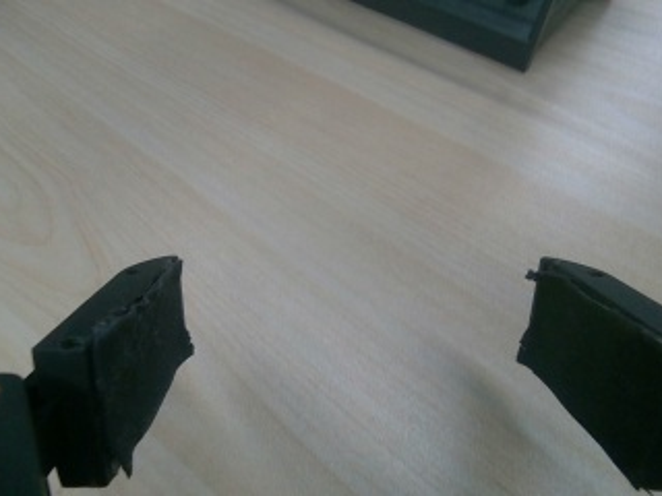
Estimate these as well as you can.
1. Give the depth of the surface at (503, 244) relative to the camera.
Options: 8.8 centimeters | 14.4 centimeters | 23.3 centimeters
14.4 centimeters
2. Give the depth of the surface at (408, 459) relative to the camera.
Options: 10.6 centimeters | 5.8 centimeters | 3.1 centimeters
10.6 centimeters
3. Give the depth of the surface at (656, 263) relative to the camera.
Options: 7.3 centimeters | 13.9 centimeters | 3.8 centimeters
13.9 centimeters
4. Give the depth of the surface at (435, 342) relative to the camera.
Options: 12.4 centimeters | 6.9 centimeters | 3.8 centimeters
12.4 centimeters
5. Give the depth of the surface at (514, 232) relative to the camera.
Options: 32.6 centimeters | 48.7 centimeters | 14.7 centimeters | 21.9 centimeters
14.7 centimeters
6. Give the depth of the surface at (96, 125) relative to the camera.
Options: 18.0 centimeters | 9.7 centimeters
18.0 centimeters
